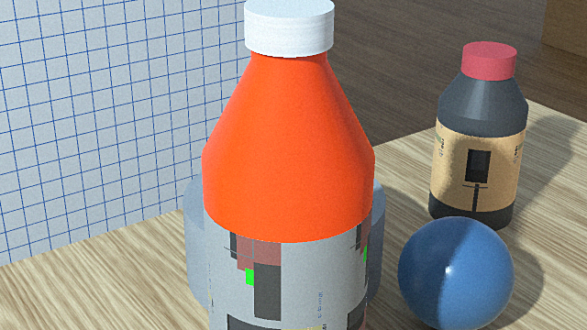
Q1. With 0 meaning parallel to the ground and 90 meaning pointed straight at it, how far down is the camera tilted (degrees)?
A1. 27

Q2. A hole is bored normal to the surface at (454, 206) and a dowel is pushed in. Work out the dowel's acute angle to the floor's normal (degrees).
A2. 89

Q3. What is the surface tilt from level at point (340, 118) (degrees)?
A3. 63

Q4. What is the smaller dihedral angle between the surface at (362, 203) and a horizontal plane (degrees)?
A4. 90

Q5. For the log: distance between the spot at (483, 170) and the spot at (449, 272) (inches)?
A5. 4

